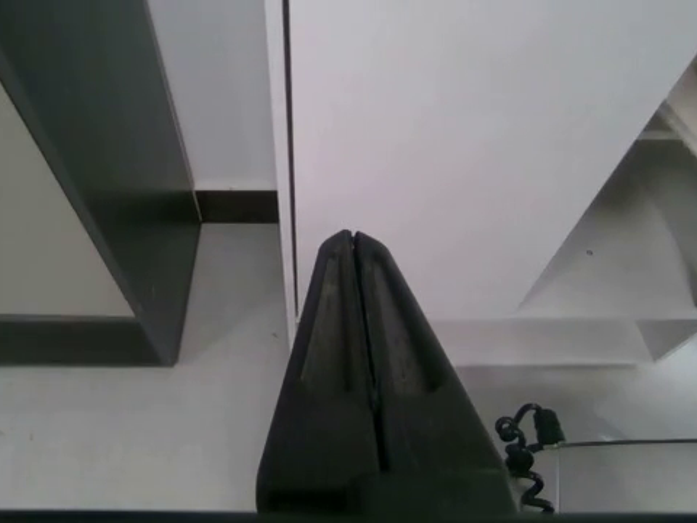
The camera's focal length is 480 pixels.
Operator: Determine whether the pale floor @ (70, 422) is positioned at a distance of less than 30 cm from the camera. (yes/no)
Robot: no
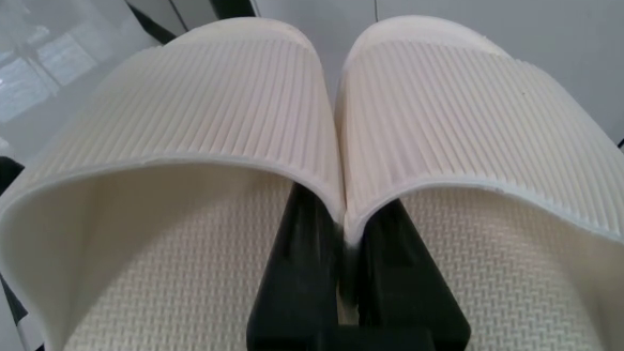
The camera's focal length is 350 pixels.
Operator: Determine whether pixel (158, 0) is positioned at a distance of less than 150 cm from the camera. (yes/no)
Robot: yes
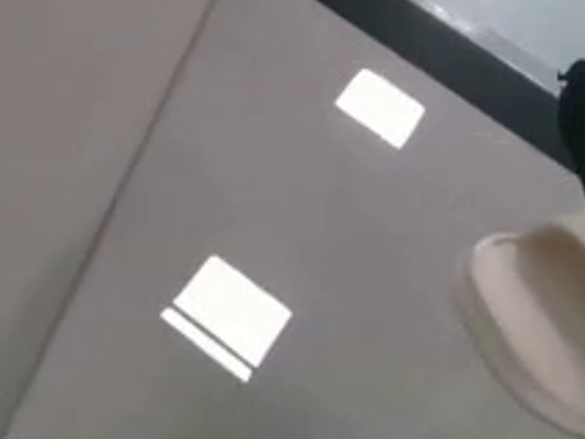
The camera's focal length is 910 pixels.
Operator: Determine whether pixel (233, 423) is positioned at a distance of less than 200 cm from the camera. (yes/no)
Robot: yes
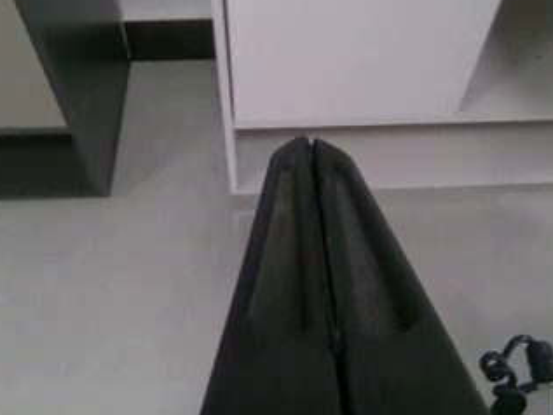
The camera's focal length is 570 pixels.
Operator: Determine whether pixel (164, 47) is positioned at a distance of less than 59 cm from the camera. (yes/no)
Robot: no
